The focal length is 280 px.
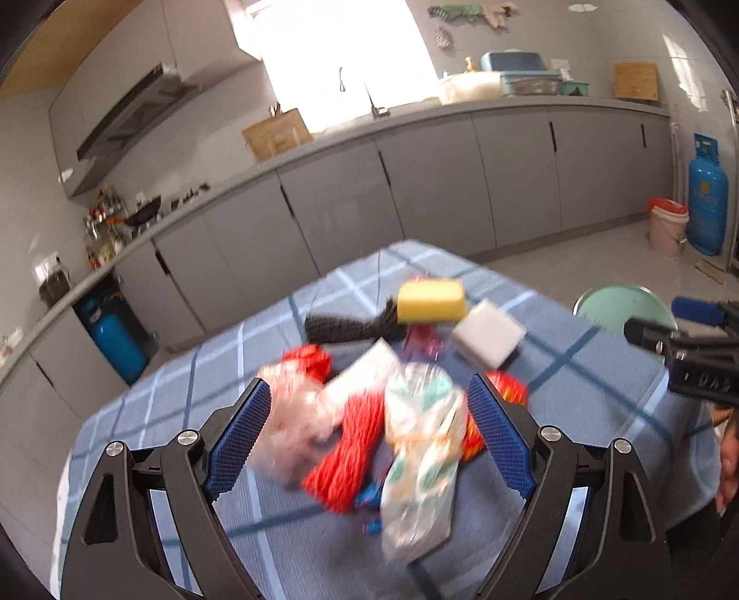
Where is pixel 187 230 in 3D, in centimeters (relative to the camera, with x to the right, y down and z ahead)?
(-88.4, -36.0, 118.0)

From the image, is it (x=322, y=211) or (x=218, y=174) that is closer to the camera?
(x=322, y=211)

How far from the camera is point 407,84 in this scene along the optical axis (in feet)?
4.230

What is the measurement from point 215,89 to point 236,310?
4.686 ft

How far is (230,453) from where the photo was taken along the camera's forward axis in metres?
0.074

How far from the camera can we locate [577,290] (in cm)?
94.6

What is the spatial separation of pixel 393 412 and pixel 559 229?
1.466 m

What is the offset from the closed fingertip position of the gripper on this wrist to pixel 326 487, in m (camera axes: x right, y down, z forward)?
(-0.028, 0.097, 0.041)

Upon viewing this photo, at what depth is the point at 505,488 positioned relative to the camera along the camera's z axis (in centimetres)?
15.5

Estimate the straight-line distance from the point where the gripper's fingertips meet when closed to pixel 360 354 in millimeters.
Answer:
204

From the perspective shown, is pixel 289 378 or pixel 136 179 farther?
pixel 136 179

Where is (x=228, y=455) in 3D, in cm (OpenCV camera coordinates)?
(-4.3, 4.7, 7.2)

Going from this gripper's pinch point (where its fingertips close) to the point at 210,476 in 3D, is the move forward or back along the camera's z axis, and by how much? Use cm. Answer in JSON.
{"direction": "back", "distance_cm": 7.2}

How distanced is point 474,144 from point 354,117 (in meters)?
0.773

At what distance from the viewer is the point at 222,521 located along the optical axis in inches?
7.16

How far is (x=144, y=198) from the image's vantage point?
1565 mm

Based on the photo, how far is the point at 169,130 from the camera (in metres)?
1.332

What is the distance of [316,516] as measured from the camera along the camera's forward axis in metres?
0.178

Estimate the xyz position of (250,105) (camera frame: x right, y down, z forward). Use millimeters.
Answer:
(-704, -1199, 1323)

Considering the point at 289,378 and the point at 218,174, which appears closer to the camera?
the point at 289,378

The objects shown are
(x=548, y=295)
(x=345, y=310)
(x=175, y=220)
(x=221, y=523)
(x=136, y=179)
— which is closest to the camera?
(x=221, y=523)

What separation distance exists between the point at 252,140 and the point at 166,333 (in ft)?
4.309

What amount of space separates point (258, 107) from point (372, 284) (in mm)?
1586

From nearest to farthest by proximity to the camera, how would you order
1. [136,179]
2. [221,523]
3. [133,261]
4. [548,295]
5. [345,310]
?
1. [221,523]
2. [345,310]
3. [548,295]
4. [133,261]
5. [136,179]

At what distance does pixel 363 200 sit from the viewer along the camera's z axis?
114.3cm

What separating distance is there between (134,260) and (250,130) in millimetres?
1000

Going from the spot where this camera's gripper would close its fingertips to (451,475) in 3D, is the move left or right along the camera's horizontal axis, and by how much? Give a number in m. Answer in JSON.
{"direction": "right", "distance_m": 0.050}
